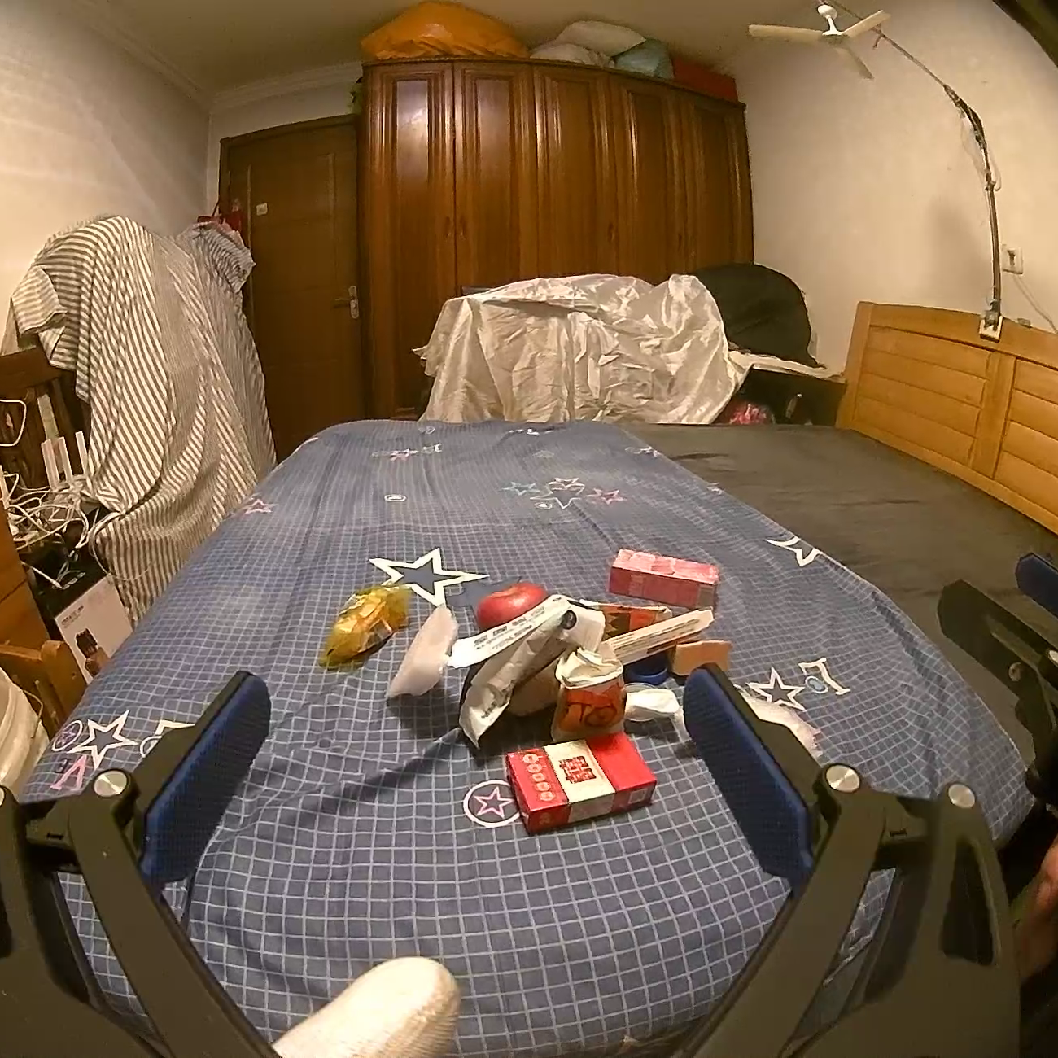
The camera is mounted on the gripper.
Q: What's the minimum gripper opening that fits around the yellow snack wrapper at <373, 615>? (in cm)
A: 5.1cm
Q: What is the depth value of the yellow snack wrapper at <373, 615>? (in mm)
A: 454mm
